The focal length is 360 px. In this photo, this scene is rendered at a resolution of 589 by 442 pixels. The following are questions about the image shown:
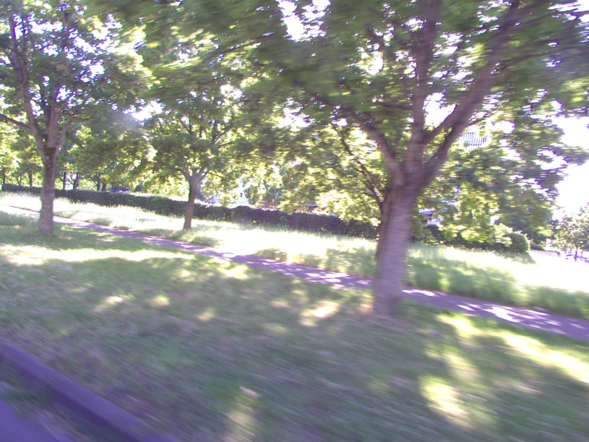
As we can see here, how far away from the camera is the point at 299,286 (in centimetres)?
741

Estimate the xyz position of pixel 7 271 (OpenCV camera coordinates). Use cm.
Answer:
(-465, 79, 572)

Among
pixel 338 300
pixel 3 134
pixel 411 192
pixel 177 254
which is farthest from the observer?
pixel 3 134

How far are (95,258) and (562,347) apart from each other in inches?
345

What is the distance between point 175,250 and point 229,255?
1878 mm

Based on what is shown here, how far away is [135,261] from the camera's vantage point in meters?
8.23

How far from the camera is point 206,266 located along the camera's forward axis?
879 centimetres

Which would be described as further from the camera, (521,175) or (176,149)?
(176,149)

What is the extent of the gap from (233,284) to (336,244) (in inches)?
697

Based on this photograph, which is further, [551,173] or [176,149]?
[176,149]

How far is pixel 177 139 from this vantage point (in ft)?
51.5

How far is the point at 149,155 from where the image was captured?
37.3 ft

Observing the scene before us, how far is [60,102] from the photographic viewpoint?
33.8 ft

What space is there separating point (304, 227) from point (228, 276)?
94.3 feet

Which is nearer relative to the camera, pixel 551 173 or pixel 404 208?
pixel 404 208

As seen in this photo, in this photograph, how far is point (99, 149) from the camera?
17367 millimetres

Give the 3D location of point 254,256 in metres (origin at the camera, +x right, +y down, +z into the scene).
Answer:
(-1.43, 1.24, 12.94)

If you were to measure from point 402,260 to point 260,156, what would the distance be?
724 centimetres

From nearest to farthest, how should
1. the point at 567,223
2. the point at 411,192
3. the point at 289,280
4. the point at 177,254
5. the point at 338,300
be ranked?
1. the point at 411,192
2. the point at 338,300
3. the point at 289,280
4. the point at 177,254
5. the point at 567,223

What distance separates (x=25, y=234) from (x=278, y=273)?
7.56 meters

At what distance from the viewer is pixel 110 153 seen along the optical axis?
1827 centimetres

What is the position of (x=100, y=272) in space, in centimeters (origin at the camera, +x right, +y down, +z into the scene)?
(-352, 91, 646)

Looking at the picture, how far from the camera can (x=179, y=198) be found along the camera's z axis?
4545 cm
